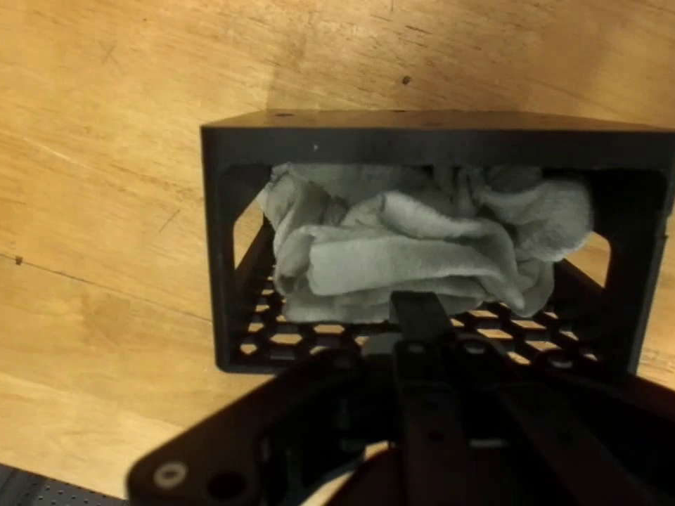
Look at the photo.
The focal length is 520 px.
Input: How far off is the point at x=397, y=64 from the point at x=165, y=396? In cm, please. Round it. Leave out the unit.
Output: 24
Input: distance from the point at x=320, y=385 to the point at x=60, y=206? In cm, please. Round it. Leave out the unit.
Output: 24
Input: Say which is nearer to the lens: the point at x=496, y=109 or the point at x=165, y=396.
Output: point at x=496, y=109
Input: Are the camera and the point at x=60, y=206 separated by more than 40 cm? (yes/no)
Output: No.
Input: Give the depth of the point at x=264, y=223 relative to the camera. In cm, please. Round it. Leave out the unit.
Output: 26
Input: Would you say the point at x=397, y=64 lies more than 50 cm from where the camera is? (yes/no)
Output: No.
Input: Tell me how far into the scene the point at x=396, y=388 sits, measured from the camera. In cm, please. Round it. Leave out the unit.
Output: 10
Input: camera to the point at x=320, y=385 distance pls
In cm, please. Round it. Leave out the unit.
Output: 11
